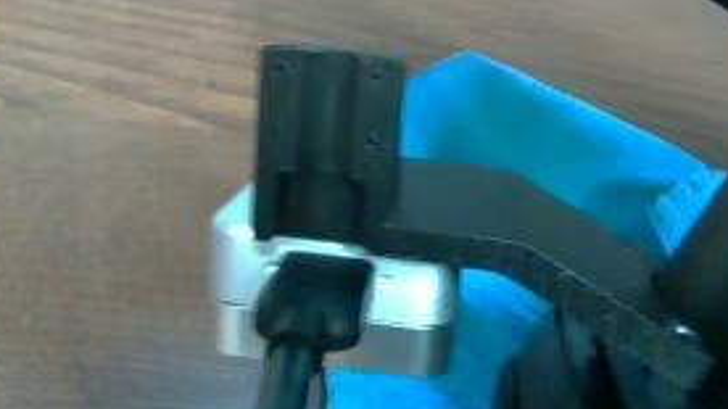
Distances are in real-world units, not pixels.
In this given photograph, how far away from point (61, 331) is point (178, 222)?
0.055m

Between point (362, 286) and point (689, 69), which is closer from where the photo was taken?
point (362, 286)

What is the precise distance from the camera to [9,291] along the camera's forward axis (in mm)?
259

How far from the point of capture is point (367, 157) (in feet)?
0.413

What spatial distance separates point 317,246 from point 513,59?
0.296m

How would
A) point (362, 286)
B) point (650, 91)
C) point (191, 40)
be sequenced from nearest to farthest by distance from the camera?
point (362, 286) < point (191, 40) < point (650, 91)

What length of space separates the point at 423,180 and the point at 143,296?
154 mm

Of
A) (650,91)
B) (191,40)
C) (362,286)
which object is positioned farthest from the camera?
(650,91)

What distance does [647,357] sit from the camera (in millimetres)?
125

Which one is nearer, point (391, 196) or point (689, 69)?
point (391, 196)

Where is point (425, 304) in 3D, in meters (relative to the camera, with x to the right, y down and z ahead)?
(0.010, 0.015, 0.132)

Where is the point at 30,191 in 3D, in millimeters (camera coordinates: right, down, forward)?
(-109, -4, 284)

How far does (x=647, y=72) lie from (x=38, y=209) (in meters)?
0.296

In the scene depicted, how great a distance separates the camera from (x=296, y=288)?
0.126 meters

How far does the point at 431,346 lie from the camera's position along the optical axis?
0.134 metres

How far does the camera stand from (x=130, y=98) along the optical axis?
323mm

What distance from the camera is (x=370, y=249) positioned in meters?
0.129

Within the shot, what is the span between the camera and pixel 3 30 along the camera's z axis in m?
0.329

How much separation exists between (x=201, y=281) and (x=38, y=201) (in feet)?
0.196

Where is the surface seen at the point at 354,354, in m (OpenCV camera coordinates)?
(-0.001, 0.024, 0.135)

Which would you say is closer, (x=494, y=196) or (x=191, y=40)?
(x=494, y=196)

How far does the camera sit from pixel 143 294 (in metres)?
0.270

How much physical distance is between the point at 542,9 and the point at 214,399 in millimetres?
281
